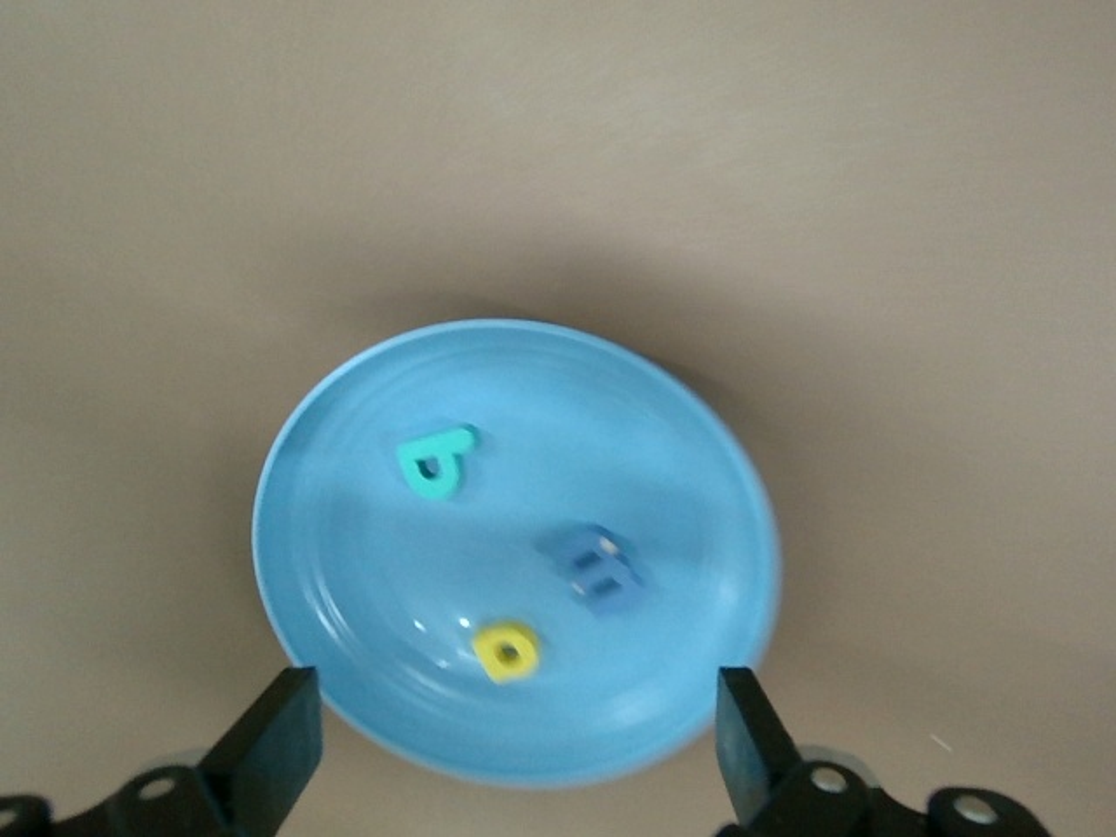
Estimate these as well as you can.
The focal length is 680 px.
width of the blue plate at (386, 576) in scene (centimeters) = 20
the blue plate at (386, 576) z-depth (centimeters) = 28
